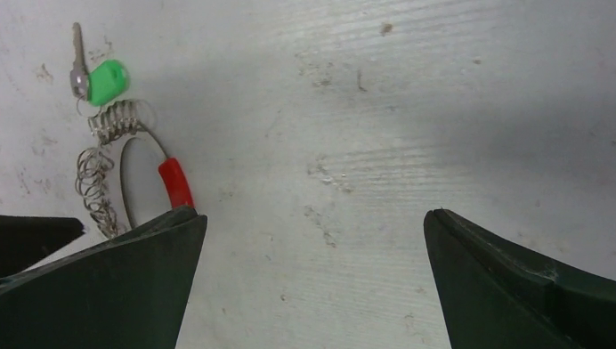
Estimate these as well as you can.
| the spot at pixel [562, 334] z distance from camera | 6cm |
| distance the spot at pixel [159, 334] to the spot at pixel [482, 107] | 15cm |
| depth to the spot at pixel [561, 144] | 16cm |
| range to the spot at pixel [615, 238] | 16cm |
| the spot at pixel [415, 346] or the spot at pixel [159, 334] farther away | The spot at pixel [415, 346] |
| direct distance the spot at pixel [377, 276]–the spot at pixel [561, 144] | 12cm |
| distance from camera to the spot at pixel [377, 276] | 23cm |
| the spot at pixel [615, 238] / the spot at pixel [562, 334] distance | 13cm |
